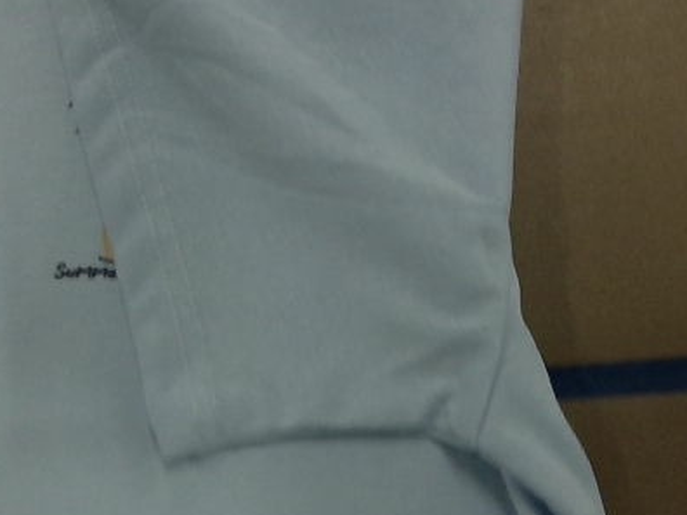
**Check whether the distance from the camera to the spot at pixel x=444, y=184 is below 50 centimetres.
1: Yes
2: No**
1

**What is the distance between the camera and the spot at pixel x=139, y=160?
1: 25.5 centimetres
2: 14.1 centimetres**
1

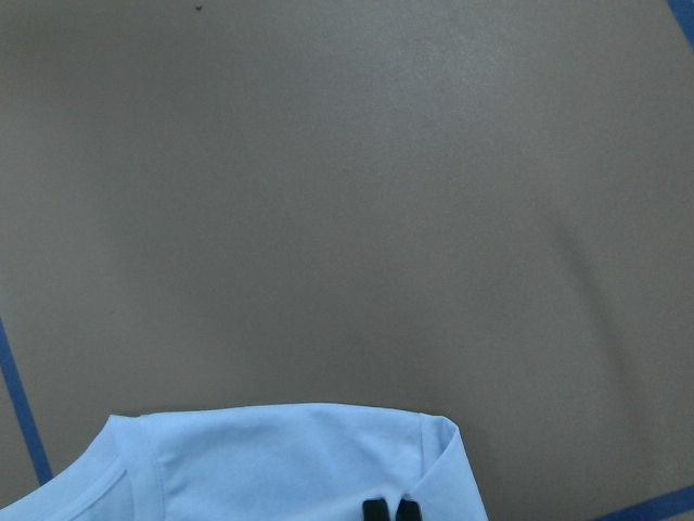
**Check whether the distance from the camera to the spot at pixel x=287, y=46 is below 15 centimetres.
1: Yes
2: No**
2

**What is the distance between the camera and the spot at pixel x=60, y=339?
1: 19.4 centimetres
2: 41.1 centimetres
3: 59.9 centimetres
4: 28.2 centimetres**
4

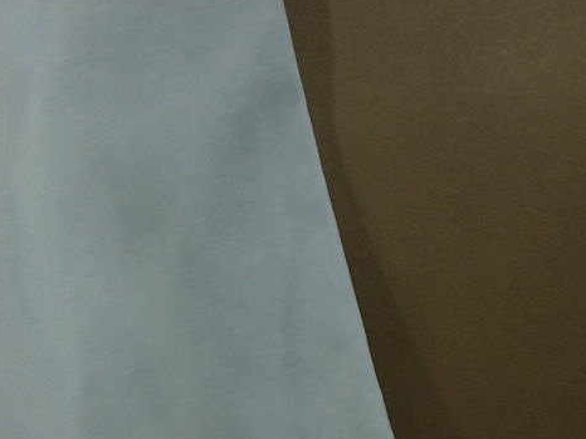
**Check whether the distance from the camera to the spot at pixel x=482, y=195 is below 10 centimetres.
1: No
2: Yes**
1

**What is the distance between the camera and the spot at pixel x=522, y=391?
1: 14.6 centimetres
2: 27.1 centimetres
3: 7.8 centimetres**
1

